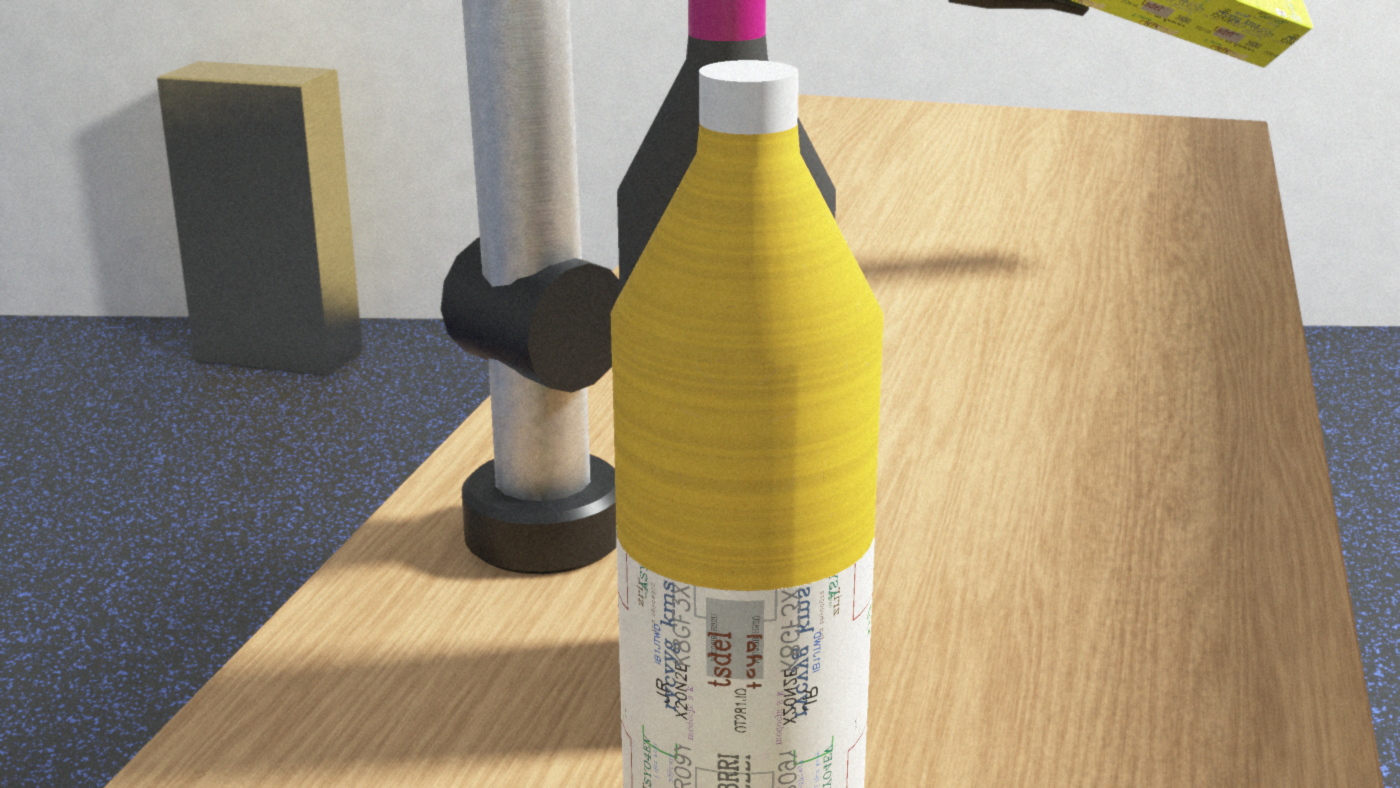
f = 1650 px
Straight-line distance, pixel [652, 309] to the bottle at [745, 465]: fifty-six millimetres.
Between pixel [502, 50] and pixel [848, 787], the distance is three hundred seventy-two millimetres.
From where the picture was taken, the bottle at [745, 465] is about five hundred six millimetres away.
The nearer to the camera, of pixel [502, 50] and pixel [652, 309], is pixel [652, 309].
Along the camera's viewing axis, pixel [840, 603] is five hundred thirty-nine millimetres out.
